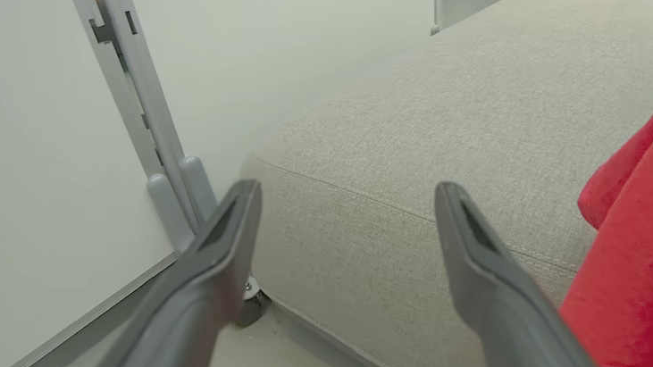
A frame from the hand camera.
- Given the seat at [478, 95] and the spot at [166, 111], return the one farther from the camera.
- The spot at [166, 111].
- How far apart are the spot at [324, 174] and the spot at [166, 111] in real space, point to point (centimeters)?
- 40.6 cm.
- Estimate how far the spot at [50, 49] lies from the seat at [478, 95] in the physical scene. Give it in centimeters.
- 60.0 cm.
